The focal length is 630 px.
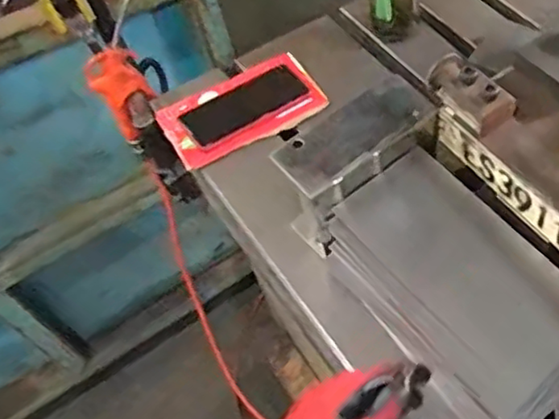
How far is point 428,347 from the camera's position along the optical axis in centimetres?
62.3

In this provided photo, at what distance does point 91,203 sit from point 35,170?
0.402ft

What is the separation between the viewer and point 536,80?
0.634 metres

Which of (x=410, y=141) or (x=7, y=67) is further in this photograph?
(x=7, y=67)

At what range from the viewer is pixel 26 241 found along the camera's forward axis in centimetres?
136.3

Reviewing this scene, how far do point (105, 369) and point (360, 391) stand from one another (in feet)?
4.619

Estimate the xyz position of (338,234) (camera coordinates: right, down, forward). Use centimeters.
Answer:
(6.4, 2.5, 64.5)

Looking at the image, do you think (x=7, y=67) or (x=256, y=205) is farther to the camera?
(x=7, y=67)

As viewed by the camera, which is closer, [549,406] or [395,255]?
[549,406]

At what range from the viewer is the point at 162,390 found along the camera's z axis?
5.949 ft

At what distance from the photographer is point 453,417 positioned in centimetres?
59.0

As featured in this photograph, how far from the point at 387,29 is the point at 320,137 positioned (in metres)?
0.345

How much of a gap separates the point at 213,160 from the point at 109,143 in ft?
1.776

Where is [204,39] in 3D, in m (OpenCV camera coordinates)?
(-0.127, -0.324, 1.247)

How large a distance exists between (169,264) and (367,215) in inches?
40.12

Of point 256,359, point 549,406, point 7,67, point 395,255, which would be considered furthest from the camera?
point 256,359

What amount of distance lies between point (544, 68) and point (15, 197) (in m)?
1.022

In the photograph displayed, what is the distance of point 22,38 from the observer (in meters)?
1.036

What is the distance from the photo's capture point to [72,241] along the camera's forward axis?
1.357 meters

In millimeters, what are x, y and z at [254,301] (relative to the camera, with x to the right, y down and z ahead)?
(-55, 260, 1829)

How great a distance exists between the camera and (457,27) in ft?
2.770

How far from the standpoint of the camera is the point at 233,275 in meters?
1.786

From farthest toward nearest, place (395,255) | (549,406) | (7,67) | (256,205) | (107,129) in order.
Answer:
(107,129)
(7,67)
(256,205)
(395,255)
(549,406)
